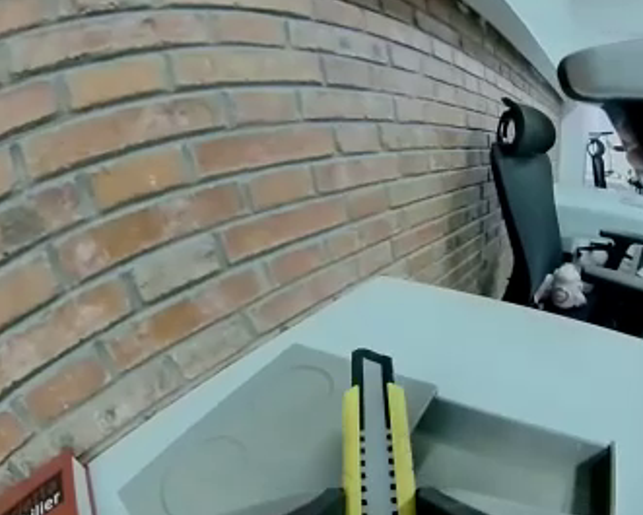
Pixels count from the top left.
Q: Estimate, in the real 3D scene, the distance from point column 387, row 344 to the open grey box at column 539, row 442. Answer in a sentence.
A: The 3D distance between point column 387, row 344 and the open grey box at column 539, row 442 comes to 0.225 meters.
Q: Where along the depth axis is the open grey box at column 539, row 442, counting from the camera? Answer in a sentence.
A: In camera coordinates, the open grey box at column 539, row 442 has a depth of 0.164 meters.
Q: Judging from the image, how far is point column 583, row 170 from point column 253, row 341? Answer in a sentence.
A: Point column 583, row 170 and point column 253, row 341 are 3.033 meters apart.
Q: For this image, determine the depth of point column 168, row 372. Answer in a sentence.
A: Along the camera's viewing axis, point column 168, row 372 is 0.344 meters out.
